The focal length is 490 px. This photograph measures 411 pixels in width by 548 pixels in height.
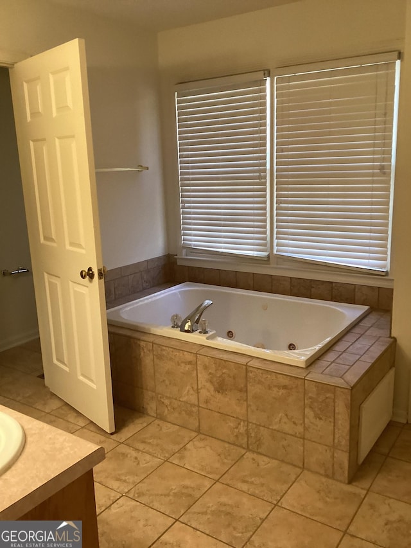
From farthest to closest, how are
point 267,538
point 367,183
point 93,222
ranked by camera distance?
1. point 367,183
2. point 93,222
3. point 267,538

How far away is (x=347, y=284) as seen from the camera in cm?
330

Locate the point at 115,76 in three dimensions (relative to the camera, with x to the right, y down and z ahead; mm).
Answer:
(-638, -1404, 3508)

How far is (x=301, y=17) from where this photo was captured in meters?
3.15

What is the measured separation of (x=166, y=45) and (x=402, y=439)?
3172 millimetres

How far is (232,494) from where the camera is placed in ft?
7.30

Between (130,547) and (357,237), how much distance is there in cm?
222

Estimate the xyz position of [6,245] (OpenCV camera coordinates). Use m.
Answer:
(-1.61, -0.23, 3.98)

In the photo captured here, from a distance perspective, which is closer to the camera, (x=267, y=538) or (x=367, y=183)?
(x=267, y=538)

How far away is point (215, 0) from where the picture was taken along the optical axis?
310cm

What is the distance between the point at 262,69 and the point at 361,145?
0.88 m

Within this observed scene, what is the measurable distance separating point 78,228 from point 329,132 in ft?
5.60

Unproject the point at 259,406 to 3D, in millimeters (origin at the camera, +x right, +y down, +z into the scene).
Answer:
(270, 669, 2480)

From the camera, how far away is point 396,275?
8.80ft

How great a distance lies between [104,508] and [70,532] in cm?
115

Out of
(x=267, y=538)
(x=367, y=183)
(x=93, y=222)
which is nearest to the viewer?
(x=267, y=538)

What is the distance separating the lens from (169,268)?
164 inches

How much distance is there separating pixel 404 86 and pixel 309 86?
0.83 metres

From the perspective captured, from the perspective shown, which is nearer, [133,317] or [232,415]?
[232,415]

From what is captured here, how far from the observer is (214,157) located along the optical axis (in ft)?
12.2

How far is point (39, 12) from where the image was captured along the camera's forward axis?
296cm

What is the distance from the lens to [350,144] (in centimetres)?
310

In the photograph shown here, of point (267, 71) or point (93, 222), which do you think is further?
point (267, 71)
